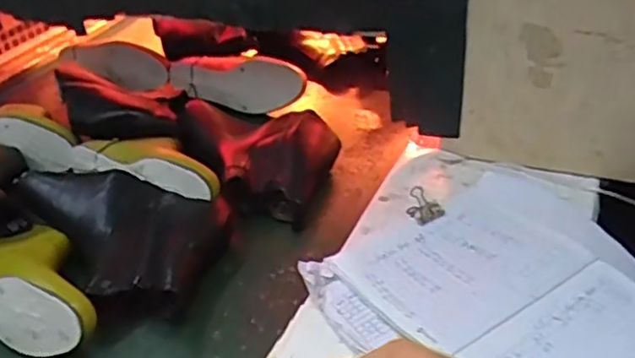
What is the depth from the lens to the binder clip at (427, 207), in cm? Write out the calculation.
Edge pixels: (411, 188), (440, 217)
Real size across the view ~ 4.4 cm
Size in pixels = sqrt((440 - 411)**2 + (217 - 188)**2) = 41 px
Focal length ~ 640 px
Depth = focal length * real size / size in pixels = 640 * 4.4 / 41 = 68.7 cm
